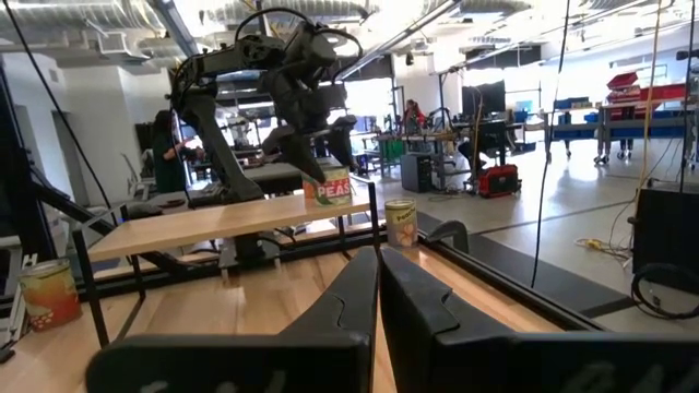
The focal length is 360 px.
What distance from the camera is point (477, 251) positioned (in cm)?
294.0

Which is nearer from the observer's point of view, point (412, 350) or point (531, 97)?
point (412, 350)

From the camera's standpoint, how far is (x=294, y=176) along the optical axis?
3.810ft

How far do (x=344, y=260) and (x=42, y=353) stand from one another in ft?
1.644

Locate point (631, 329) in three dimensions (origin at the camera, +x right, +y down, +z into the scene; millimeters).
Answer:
(1415, 646, 1740)

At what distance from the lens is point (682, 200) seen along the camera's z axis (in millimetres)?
1809

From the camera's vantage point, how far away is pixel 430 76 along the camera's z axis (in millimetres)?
5150

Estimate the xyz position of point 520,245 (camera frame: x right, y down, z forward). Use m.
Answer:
(1.462, 0.388, 2.973)

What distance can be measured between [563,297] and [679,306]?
1.729ft

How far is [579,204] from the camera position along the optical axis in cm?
380.3

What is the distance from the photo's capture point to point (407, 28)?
14.825 feet

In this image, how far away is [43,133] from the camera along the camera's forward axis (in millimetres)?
4438

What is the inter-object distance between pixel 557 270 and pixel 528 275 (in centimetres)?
23.9

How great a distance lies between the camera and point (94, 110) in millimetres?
4531

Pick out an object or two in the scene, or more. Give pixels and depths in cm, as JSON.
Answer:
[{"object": "labelled tin", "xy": [327, 187], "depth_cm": 56.0}]

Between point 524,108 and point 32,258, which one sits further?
point 524,108

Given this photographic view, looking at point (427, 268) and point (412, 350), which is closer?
point (412, 350)

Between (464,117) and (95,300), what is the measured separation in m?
4.712
